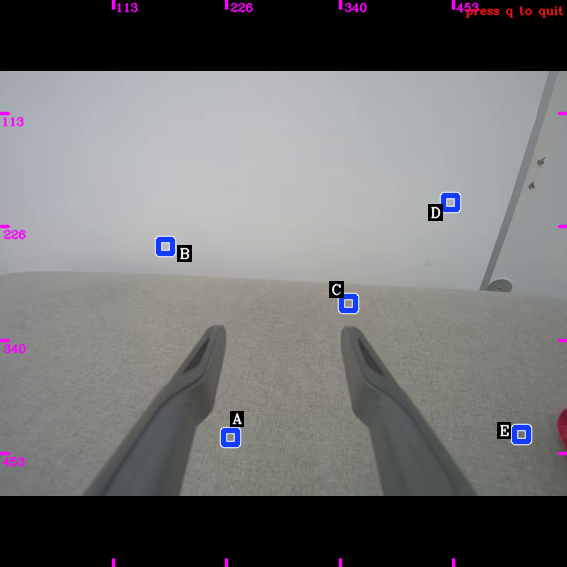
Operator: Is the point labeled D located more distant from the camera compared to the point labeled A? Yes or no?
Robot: Yes
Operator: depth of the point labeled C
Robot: Approximately 35.6 centimeters
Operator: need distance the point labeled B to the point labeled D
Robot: Approximately 55.2 centimeters
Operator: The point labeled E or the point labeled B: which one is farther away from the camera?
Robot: The point labeled B
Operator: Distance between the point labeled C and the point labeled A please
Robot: Approximately 20.3 centimeters
